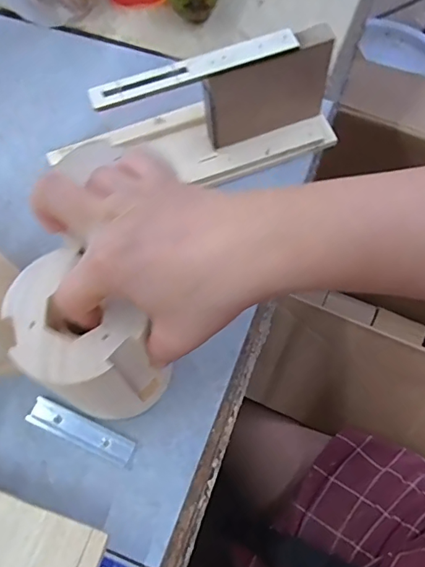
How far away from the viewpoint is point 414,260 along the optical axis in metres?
0.195

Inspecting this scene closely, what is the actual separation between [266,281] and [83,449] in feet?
0.651

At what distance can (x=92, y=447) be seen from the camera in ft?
1.026

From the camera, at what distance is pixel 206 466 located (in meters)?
0.324

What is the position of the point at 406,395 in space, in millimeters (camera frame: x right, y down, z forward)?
(197, 114, 452)

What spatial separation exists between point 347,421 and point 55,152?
377 millimetres

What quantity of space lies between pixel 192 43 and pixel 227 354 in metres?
0.306

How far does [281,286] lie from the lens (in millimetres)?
198

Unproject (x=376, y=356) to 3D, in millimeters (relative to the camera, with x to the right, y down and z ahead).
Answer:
(167, 74, 455)

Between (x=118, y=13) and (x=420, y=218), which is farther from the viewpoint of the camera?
(x=118, y=13)

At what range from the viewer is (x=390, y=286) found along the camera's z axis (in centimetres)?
20.3

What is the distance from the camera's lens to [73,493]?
0.306 m

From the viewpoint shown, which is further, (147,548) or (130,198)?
(147,548)

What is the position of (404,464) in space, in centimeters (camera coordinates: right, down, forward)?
(18.4, 17.4, 42.1)

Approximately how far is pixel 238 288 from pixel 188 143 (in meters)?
0.233

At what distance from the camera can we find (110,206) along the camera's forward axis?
220 mm

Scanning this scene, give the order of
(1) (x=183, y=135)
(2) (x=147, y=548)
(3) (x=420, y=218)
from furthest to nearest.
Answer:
1. (1) (x=183, y=135)
2. (2) (x=147, y=548)
3. (3) (x=420, y=218)

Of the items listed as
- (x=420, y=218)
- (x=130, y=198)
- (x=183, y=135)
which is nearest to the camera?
(x=420, y=218)

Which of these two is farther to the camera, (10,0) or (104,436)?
(10,0)

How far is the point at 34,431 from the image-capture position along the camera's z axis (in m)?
0.320

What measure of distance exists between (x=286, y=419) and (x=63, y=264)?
323 mm

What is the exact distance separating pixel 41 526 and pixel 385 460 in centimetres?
31.0

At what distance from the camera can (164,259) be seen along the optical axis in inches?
7.99
